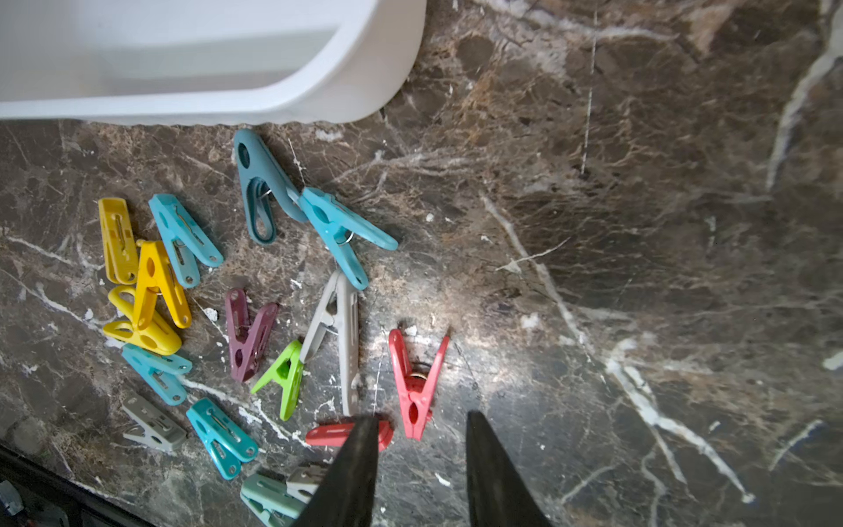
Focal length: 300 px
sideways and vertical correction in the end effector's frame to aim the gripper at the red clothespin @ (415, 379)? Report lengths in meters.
Go 0.003 metres to the left and 0.038 metres down.
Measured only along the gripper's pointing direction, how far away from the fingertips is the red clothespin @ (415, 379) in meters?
Around 0.055 metres to go.
